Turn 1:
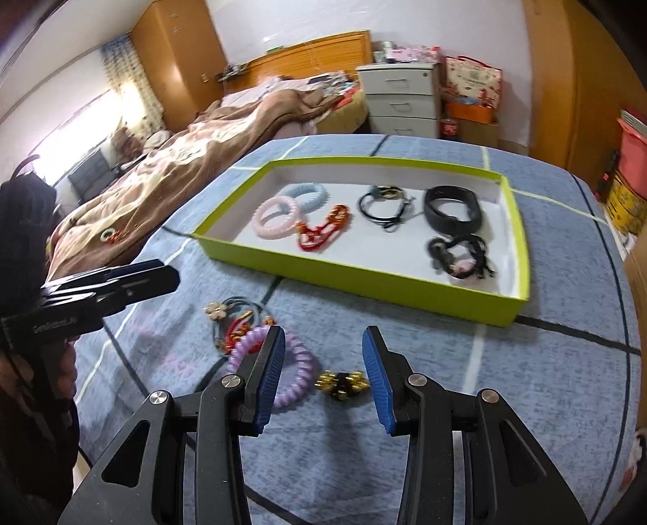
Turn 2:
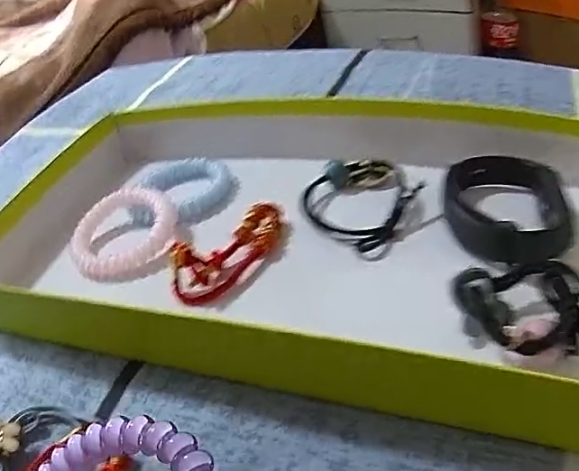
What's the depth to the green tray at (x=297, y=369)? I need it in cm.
16.2 centimeters.

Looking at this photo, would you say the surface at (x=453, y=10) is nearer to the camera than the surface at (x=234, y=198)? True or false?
false

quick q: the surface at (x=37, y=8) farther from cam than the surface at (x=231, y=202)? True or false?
true

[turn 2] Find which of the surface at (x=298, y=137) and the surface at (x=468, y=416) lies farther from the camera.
The surface at (x=298, y=137) is farther.

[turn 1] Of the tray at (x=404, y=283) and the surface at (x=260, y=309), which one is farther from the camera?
The farther one is the surface at (x=260, y=309).

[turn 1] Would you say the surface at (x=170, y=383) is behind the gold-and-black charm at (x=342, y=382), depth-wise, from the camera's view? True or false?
true

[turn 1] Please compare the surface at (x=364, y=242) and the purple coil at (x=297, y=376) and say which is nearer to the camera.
I'd say the purple coil at (x=297, y=376).

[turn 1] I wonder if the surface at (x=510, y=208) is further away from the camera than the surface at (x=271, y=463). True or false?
true

